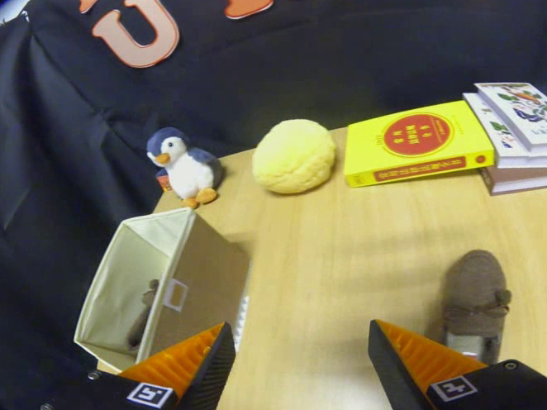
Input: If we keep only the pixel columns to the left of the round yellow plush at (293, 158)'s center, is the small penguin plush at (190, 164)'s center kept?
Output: Yes.
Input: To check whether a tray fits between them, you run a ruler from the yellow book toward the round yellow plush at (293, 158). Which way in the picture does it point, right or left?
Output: Left.
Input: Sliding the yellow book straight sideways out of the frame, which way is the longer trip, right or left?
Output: Left.
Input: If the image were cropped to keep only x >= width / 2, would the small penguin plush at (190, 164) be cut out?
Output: Yes.
